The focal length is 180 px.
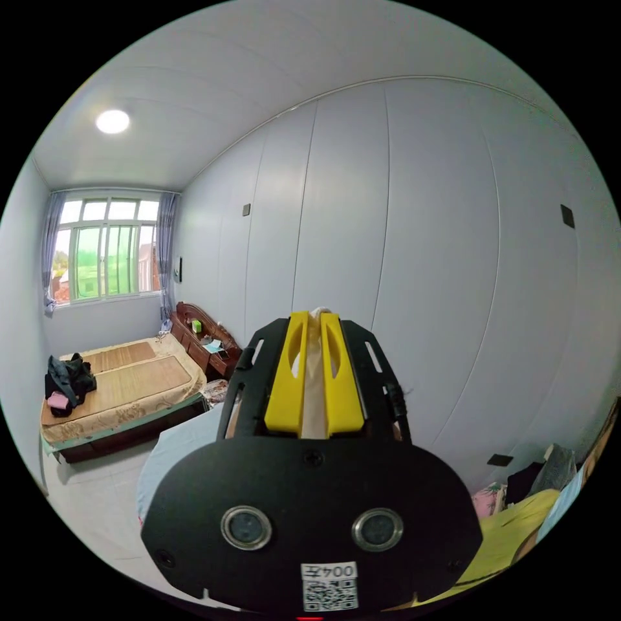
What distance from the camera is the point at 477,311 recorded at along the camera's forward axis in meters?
0.72

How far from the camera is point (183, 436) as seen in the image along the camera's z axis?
886 millimetres

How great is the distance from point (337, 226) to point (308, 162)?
63.8cm

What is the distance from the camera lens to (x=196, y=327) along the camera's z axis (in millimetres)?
2419

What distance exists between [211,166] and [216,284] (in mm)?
1957

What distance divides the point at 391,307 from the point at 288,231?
37.09 inches

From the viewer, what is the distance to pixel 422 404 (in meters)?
0.96

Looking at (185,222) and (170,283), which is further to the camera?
(170,283)

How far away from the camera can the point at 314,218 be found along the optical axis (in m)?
1.17

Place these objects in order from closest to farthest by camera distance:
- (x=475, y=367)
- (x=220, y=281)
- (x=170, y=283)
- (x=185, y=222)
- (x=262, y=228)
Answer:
(x=475, y=367) → (x=262, y=228) → (x=220, y=281) → (x=185, y=222) → (x=170, y=283)

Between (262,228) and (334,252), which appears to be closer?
(334,252)

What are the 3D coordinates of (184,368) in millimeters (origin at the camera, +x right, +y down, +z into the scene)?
(-1790, 706, 2066)

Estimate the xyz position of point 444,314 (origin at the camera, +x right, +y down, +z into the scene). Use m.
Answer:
(0.700, -0.012, 0.832)

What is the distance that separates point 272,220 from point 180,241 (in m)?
2.74

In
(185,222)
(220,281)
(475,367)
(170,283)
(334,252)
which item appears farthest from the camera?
(170,283)

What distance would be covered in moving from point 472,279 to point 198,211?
3.38 meters

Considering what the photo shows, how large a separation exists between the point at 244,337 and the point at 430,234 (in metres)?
1.87

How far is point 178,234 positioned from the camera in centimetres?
286.3

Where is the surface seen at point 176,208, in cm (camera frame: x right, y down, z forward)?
(-313.5, -244.8, 295.4)

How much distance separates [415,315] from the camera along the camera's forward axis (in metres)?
0.93

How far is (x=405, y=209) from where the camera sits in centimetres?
84.0

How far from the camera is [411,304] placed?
36.70 inches

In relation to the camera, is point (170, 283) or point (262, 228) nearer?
point (262, 228)
